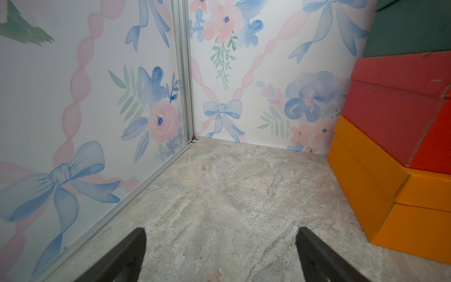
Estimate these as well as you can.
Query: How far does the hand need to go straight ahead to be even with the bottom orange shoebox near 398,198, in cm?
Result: 8.2
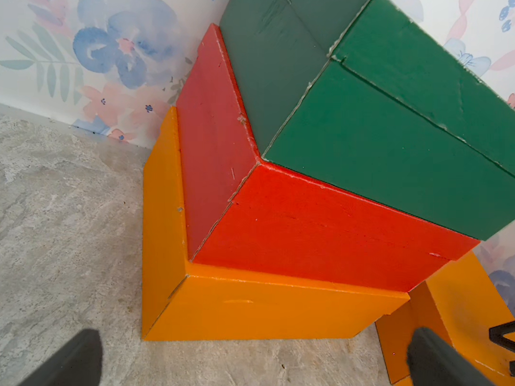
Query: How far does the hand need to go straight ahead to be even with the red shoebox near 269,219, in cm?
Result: 15.4
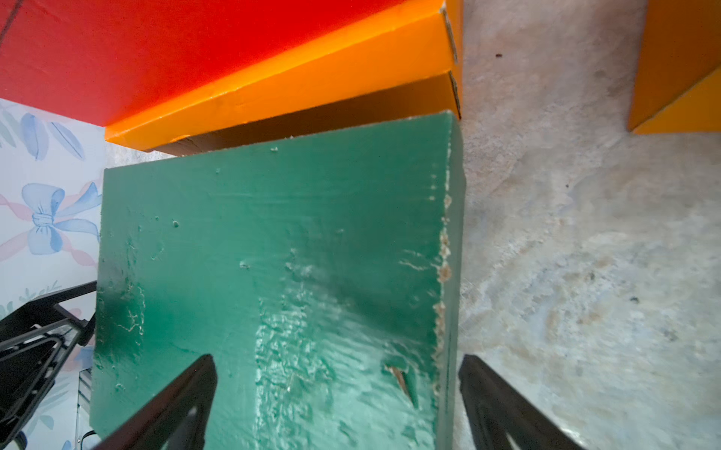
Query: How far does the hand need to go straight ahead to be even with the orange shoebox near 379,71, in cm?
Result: 9.9
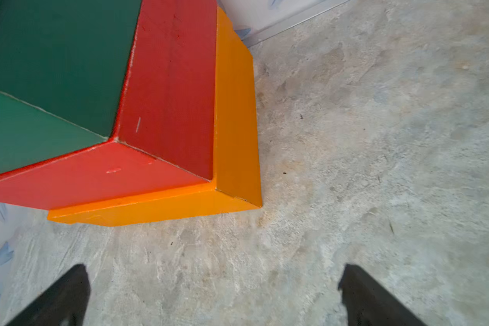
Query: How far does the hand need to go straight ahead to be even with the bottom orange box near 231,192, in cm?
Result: 16.5
